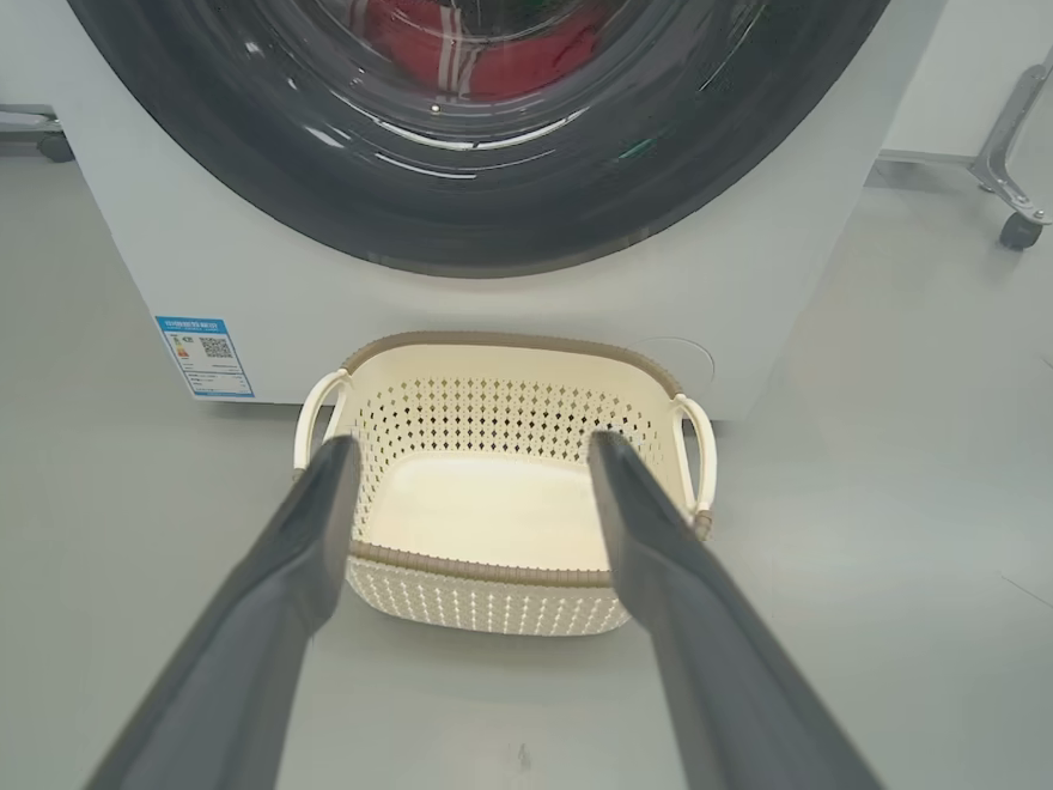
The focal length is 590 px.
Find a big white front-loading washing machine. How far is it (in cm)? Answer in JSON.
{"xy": [505, 129], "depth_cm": 40.2}
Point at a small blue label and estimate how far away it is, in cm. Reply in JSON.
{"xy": [196, 336], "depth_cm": 54.2}
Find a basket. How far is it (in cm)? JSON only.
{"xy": [473, 408], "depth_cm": 55.2}
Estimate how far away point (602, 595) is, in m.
0.363
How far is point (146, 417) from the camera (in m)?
0.621
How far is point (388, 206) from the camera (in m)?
0.402
